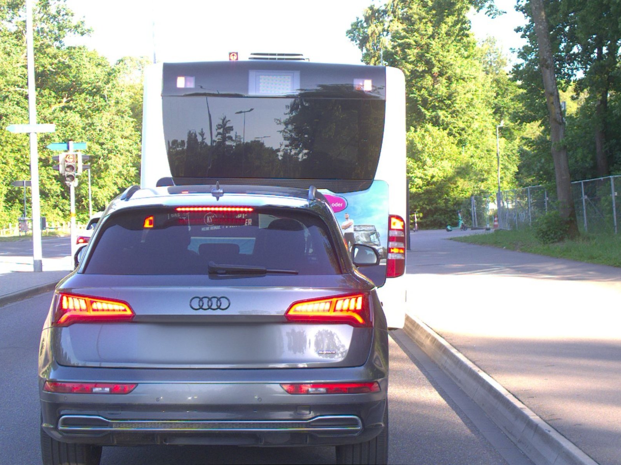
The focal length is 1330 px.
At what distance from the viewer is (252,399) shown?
6518 millimetres

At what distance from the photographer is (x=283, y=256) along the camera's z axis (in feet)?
22.0

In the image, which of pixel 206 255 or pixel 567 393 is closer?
pixel 206 255

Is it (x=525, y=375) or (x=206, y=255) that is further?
(x=525, y=375)

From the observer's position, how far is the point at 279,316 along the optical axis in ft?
21.6

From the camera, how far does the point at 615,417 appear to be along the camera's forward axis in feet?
28.0

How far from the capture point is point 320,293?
6656mm

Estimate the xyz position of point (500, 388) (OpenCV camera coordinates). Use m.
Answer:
(1.45, 1.18, 10.17)

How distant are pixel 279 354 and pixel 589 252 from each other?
26034 millimetres

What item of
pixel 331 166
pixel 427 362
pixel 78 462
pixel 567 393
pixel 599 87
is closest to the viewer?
pixel 78 462

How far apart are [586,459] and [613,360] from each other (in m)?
4.33

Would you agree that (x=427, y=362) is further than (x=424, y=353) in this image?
No

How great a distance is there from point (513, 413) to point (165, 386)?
143 inches

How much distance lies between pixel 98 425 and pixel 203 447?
21.2 inches

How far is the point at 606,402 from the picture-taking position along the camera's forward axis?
9.16 metres

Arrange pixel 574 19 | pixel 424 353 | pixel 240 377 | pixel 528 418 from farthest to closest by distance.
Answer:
1. pixel 574 19
2. pixel 424 353
3. pixel 528 418
4. pixel 240 377

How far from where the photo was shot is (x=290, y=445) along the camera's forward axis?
6.63 metres

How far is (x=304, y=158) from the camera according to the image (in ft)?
40.6

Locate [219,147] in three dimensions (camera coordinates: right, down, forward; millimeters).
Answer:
(-840, -789, 12331)

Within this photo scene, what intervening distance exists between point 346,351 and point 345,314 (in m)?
0.19

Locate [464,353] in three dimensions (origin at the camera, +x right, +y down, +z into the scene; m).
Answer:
(1.44, 1.13, 12.50)

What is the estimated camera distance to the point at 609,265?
2778cm

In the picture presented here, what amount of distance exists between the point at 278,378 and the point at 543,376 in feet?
15.4
